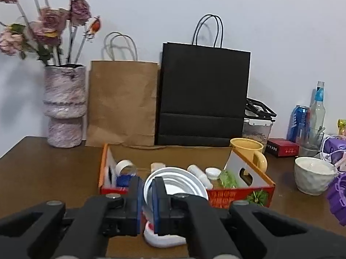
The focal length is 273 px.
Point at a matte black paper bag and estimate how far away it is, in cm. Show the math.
Position in the image: (204, 95)
Endpoints: (157, 93), (246, 100)
Size in pixels = sqrt((246 - 157)^2 + (100 - 93)^2) = 89 px
Real size ≈ 26.8 cm
Depth = focal length * real size / size in pixels = 273 * 26.8 / 89 = 82.2 cm
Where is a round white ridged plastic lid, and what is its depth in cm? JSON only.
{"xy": [175, 183], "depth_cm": 16.2}
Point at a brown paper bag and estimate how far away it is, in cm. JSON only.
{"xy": [124, 103], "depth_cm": 81.9}
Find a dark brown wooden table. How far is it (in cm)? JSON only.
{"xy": [29, 165], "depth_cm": 65.5}
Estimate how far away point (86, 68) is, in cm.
85.2
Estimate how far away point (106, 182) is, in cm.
48.9
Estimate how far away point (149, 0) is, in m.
0.814
